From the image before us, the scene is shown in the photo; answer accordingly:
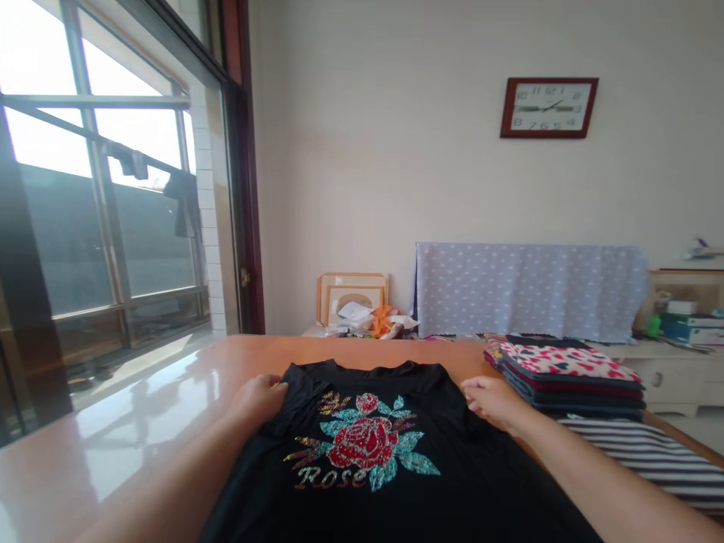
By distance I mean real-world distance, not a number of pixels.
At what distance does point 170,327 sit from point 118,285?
1.55m

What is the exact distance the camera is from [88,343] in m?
1.69

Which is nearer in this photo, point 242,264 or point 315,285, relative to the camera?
point 242,264

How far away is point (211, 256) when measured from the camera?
1496mm

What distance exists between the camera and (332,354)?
767 mm

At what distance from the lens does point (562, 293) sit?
1.38 metres

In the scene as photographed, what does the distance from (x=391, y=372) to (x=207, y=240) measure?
142.9 centimetres

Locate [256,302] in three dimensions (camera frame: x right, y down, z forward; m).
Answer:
(-0.650, 0.263, 1.534)

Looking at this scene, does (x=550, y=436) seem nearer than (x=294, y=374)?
Yes

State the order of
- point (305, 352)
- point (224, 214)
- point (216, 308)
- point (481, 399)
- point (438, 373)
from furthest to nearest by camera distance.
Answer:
point (216, 308) > point (224, 214) > point (305, 352) > point (438, 373) > point (481, 399)

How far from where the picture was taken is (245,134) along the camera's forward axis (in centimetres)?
131.7

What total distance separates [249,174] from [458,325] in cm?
165.2

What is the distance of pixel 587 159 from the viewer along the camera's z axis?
1.56 metres

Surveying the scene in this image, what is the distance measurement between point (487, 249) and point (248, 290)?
1453 mm

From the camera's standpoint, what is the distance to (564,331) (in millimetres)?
1410

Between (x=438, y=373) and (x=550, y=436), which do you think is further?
(x=438, y=373)

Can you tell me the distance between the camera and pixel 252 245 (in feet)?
4.77

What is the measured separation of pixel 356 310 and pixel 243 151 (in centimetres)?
133.7

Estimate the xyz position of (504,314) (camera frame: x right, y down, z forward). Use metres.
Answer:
(0.881, 0.359, 1.413)

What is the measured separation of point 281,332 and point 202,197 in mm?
1189

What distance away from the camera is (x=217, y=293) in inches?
60.53

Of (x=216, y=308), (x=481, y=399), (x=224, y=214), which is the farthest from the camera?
(x=216, y=308)

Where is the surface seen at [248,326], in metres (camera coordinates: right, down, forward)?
(-0.710, 0.470, 1.551)
